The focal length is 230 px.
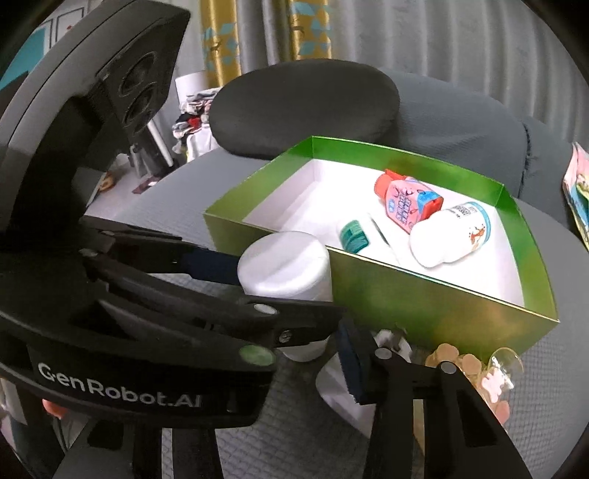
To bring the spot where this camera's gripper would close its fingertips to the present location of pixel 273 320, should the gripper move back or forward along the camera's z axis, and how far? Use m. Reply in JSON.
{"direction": "back", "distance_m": 0.059}

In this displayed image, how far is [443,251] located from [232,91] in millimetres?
492

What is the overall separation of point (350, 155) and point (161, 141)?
1.241 meters

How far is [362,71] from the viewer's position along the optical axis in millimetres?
316

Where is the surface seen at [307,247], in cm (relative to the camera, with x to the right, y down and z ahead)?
(0.7, -0.2, 10.8)

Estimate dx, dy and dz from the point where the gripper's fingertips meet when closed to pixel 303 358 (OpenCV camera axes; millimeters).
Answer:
(6, 33, 9)

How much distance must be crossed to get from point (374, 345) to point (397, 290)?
0.137ft

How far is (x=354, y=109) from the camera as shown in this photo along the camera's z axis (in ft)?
0.963

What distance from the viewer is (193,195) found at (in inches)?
12.84

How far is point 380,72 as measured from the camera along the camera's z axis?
31.1cm

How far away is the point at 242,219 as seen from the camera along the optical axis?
20.4 cm

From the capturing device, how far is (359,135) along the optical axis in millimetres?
292

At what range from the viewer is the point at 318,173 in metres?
0.312

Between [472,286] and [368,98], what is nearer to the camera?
[472,286]

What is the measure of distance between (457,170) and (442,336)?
20.3 cm

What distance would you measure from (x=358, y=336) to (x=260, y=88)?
0.482 meters

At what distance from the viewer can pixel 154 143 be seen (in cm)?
100.2

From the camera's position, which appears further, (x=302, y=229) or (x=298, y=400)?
(x=302, y=229)

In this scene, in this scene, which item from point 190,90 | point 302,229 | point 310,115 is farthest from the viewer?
point 190,90

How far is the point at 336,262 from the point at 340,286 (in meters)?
0.021

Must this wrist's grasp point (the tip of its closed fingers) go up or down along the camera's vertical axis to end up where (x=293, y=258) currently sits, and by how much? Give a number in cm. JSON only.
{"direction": "up", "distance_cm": 3.3}

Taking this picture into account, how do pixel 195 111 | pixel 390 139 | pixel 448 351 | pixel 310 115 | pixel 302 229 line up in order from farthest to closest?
pixel 195 111
pixel 390 139
pixel 310 115
pixel 302 229
pixel 448 351

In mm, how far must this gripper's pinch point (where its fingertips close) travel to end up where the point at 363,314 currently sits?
51

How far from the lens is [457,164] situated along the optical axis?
37.7cm

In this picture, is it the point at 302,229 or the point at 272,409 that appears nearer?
the point at 272,409

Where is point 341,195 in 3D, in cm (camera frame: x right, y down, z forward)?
(6.5, -7.5, 29.2)

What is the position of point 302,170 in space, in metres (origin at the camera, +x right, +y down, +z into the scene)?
(0.013, -0.106, 0.283)
